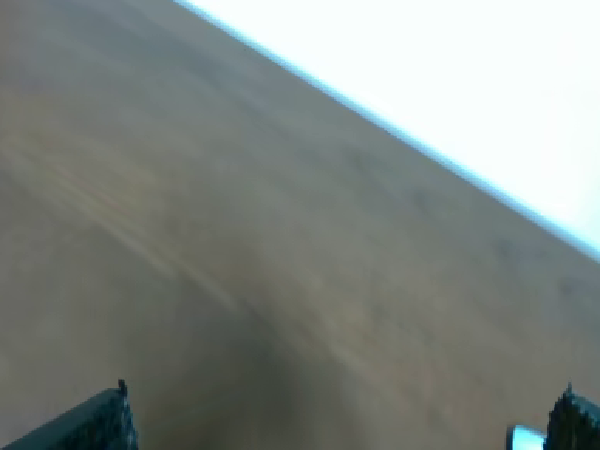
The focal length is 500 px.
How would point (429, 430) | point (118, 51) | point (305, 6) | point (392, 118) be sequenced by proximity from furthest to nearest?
point (392, 118) → point (305, 6) → point (118, 51) → point (429, 430)

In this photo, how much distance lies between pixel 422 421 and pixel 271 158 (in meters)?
0.287

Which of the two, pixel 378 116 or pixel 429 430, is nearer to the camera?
pixel 429 430

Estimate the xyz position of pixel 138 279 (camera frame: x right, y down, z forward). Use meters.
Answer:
(-0.117, 0.040, 0.378)

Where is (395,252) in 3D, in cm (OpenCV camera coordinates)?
(9.5, 2.8, 49.1)

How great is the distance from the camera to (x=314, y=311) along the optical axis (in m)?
0.413

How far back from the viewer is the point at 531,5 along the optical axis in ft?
1.610

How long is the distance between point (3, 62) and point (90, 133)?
0.105 meters

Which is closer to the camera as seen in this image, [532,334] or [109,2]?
[532,334]

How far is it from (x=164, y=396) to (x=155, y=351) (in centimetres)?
3.2

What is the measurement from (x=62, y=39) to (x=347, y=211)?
32.3 centimetres

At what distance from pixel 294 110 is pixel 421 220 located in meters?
0.191

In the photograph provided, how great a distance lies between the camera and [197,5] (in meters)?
0.636

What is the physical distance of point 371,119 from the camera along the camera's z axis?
0.628 metres

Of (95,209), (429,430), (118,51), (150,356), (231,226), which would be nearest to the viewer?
(150,356)

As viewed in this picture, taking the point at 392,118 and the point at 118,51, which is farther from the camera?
the point at 392,118

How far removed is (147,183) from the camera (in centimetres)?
43.8

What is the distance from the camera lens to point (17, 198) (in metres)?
0.386

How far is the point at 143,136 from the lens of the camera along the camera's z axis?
1.544 ft

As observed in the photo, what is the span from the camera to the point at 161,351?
348mm

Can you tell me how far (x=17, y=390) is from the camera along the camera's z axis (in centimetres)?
30.4

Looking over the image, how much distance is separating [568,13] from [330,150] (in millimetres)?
276

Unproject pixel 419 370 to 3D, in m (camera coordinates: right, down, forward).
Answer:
(0.101, 0.123, 0.411)
